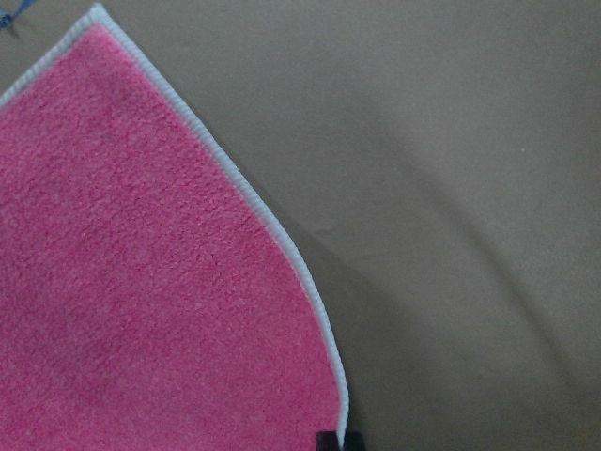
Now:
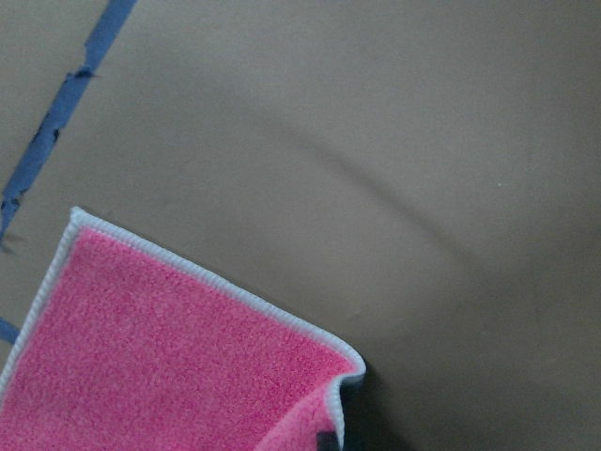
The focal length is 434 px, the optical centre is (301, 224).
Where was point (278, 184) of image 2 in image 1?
[303, 59]
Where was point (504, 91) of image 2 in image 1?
[566, 55]
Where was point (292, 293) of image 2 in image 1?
[271, 175]
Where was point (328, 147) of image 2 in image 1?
[367, 41]
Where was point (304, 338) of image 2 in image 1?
[263, 226]
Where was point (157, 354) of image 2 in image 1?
[111, 181]
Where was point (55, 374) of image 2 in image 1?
[5, 160]
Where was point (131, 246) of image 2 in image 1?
[135, 62]
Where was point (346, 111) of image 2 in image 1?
[401, 13]
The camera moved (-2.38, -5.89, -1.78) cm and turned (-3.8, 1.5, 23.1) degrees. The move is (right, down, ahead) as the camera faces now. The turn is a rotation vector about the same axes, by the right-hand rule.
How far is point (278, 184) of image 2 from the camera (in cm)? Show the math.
Same point in image 1: (303, 59)
Lens distortion: small
With the camera's turn undone = (303, 59) rotated by (3.8, -1.5, -23.1) degrees = (219, 41)
Disparity in y = 41 - 184 = -143 px
Pixels from centre = 41 - 224 = -183 px
Depth = (focal length · move down - pixels from centre · move ahead) / disparity = (434 · (-5.89) - (-183) · (-1.78)) / (-143) = (-2556.26 - 325.74) / (-143) = -2882 / (-143) = 20.2 cm
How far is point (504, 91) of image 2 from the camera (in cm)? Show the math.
Same point in image 1: (566, 55)
Lens distortion: small
With the camera's turn undone = (566, 55) rotated by (3.8, -1.5, -23.1) degrees = (465, -67)
Disparity in y = -67 - 91 = -158 px
Pixels from centre = -67 - 224 = -291 px
Depth = (focal length · move down - pixels from centre · move ahead) / disparity = (434 · (-5.89) - (-291) · (-1.78)) / (-158) = (-2556.26 - 517.98) / (-158) = -3074.24 / (-158) = 19.5 cm
